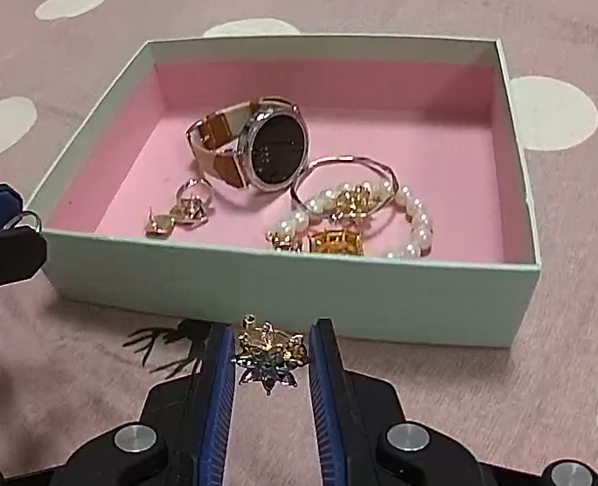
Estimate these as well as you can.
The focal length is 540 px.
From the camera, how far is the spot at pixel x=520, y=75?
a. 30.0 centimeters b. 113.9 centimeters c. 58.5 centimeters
a.
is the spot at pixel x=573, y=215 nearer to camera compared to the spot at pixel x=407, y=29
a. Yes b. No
a.
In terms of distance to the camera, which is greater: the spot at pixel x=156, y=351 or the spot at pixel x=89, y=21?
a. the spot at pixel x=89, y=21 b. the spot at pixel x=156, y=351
a.
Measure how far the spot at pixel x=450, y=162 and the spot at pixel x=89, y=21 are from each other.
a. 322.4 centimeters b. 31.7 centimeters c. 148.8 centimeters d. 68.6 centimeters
b.
